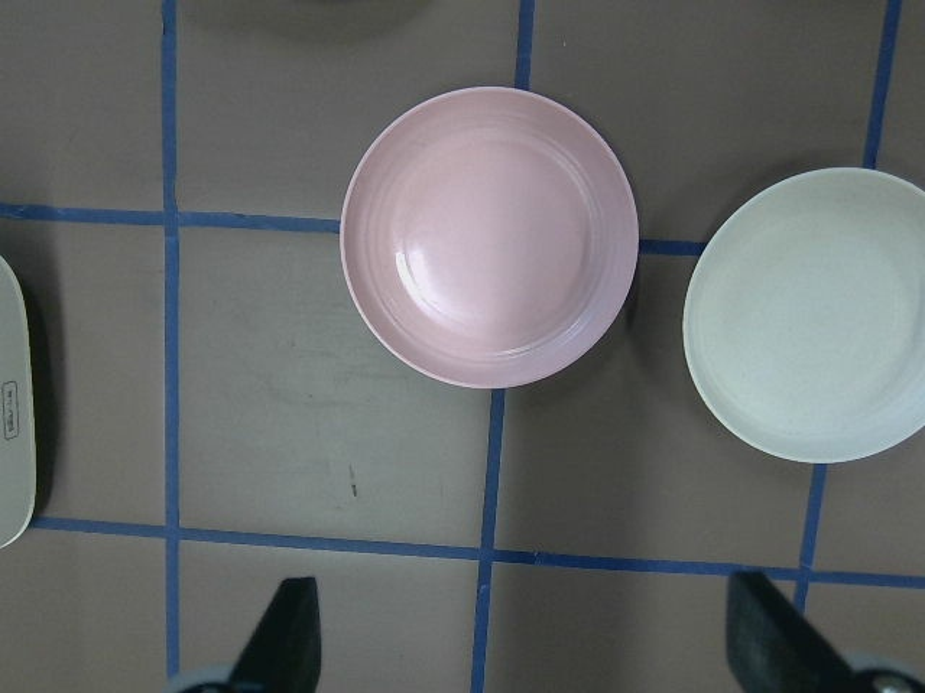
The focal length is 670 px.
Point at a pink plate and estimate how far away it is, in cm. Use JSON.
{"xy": [489, 234], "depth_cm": 47.6}
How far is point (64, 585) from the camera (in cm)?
52.9
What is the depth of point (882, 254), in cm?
46.2
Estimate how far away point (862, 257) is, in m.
0.464
